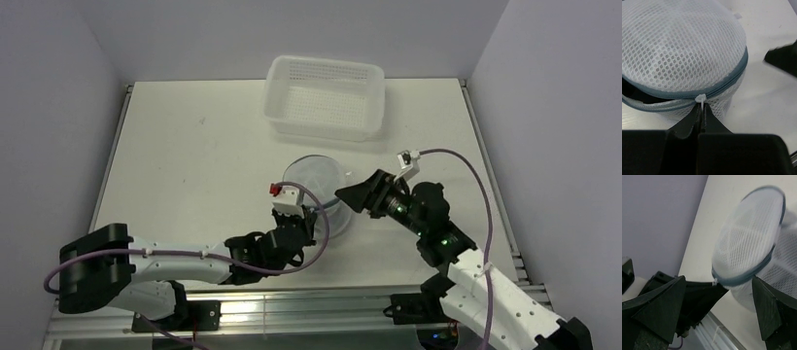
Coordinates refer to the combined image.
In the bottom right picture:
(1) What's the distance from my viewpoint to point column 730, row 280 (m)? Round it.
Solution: 0.19
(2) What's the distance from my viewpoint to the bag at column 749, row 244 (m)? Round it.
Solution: 0.16
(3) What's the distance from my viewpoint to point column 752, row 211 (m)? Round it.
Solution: 0.17
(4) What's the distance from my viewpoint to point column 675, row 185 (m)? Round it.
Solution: 0.75
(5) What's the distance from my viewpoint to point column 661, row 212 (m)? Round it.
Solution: 0.75
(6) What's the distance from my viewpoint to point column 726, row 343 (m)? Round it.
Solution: 0.37
